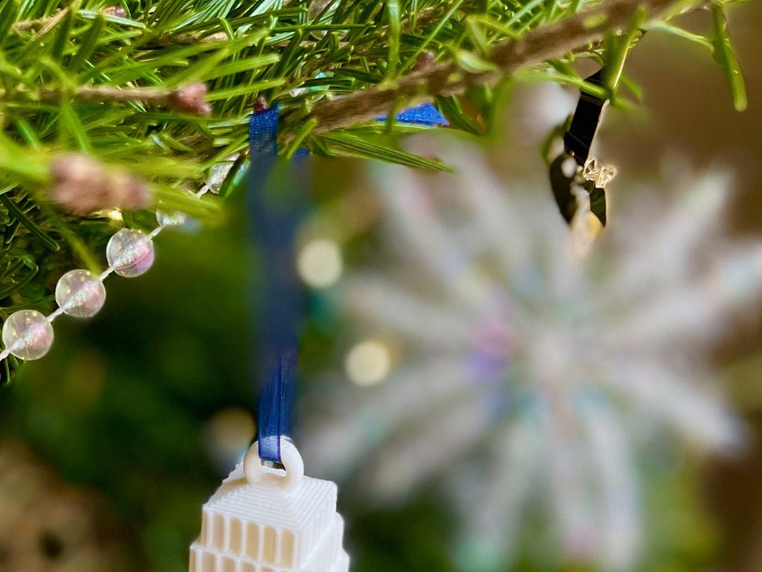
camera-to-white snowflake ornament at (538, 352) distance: 38 centimetres.
